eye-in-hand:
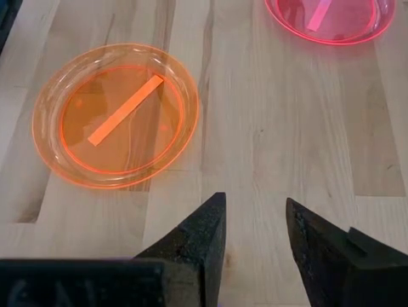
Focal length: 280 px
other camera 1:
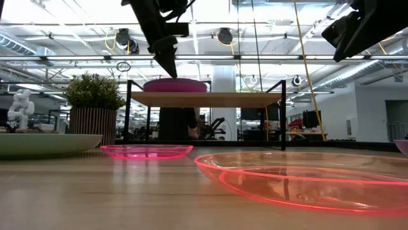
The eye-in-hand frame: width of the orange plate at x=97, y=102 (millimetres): 161
